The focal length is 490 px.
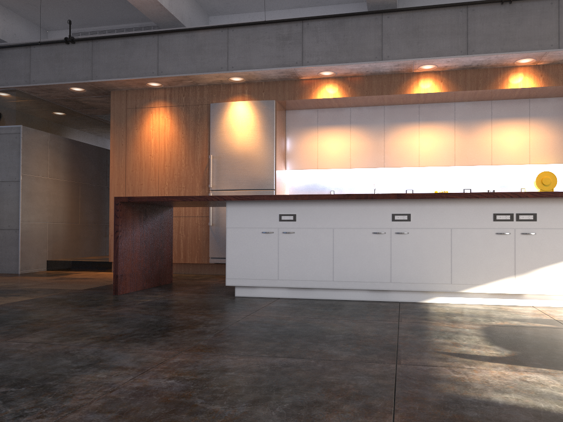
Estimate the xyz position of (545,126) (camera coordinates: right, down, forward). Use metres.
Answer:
(3.27, -1.28, 6.56)

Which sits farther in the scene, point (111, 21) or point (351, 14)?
point (111, 21)

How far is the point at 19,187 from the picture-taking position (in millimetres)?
7013

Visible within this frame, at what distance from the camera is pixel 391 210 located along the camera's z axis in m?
4.34

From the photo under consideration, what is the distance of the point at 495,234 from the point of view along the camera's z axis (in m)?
4.16

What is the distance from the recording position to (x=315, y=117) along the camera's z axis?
7.20 meters

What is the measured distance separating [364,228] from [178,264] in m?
3.62

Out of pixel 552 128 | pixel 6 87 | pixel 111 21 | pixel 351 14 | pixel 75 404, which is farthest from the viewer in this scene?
pixel 111 21

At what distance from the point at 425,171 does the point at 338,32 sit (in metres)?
2.34

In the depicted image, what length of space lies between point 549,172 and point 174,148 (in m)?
5.15

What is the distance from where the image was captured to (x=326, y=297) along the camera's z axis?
4.50m

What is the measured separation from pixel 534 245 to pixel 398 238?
1.12 metres

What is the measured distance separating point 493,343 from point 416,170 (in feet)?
15.2

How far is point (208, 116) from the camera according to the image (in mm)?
6964

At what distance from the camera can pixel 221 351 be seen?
256cm

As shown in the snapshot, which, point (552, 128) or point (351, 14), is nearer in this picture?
point (351, 14)

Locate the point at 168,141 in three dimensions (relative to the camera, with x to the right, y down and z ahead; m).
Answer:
(-1.95, -1.17, 7.08)

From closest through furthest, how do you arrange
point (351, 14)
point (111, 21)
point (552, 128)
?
point (351, 14) → point (552, 128) → point (111, 21)

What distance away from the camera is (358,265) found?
439 centimetres

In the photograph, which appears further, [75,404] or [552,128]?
[552,128]

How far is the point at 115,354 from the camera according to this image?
8.15 ft

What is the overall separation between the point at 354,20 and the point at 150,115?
3217 millimetres

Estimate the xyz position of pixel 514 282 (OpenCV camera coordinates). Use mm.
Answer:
(1799, 512, 4118)
